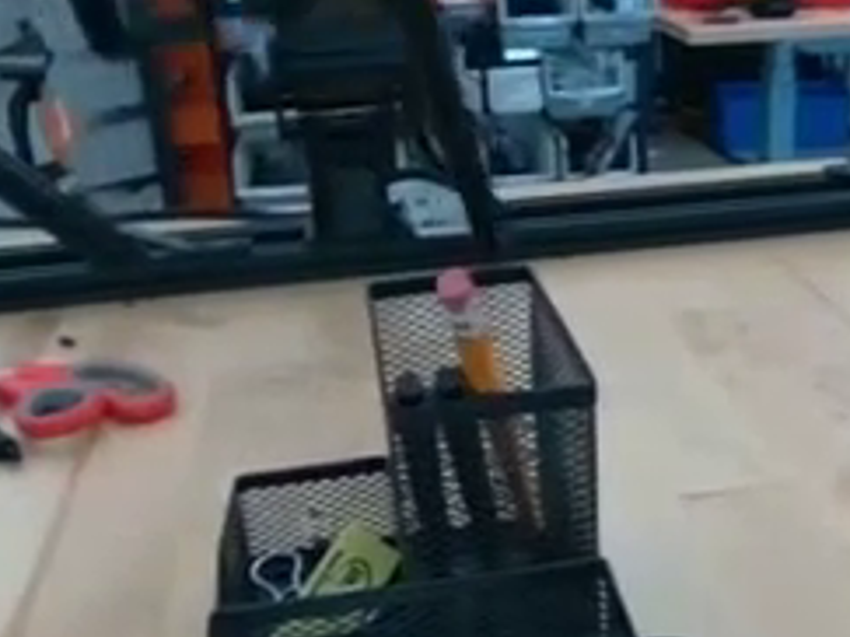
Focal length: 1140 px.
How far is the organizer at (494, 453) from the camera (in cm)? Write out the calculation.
Physical span ≈ 5.0 cm
Opposite edges: (389, 433), (594, 406)
Span in the image = √((594 - 389)² + (433 - 406)²) = 207 px
Depth = focal length · physical span / span in the image = 1140 · 5.0 / 207 = 27.5 cm
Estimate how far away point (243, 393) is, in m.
0.527
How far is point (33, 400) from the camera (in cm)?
50.9
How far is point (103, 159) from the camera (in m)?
2.385
